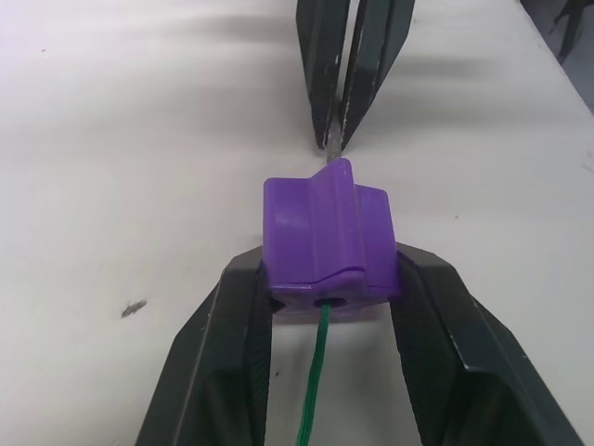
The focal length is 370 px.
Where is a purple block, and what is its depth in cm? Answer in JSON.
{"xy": [329, 231], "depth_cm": 8.1}
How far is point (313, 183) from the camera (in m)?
0.09
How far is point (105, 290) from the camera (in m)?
0.10
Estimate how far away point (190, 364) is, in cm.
6.1
